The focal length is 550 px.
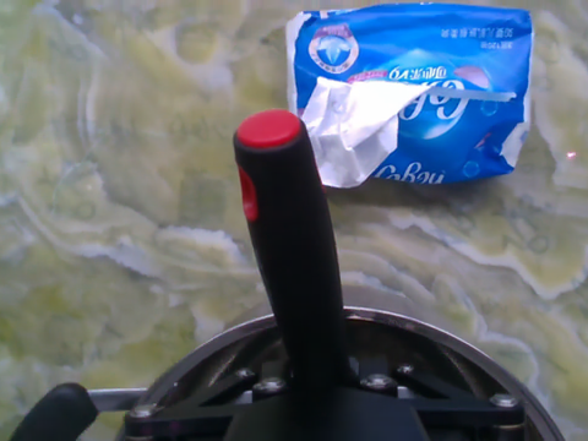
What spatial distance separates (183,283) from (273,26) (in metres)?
0.186

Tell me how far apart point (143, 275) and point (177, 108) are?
11.7 centimetres

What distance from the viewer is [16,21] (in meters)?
0.382

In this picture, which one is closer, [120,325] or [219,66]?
[219,66]

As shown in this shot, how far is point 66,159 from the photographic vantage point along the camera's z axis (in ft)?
1.285

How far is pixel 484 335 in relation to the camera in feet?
1.240

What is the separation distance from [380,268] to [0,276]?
10.42 inches

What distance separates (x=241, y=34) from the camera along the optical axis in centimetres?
37.1

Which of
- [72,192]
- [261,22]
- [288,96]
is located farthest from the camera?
[72,192]

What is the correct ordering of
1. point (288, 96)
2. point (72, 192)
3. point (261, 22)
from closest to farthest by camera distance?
1. point (288, 96)
2. point (261, 22)
3. point (72, 192)

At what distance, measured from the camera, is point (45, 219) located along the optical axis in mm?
397

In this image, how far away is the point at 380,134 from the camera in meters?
0.317

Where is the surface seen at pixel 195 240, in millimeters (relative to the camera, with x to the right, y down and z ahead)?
(-68, 14, 390)

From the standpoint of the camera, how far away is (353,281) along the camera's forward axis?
383 millimetres

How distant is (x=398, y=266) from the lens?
379 mm

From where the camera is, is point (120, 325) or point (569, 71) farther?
point (120, 325)

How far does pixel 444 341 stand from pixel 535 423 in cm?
5.8

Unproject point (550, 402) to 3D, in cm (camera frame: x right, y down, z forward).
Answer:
(17.9, 12.7, 37.8)

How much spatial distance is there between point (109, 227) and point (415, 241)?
21.2 centimetres

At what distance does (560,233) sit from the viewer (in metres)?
0.365

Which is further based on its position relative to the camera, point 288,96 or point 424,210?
point 424,210

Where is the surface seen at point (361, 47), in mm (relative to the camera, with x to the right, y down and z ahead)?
(41, -104, 331)

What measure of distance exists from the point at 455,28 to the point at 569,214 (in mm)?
148
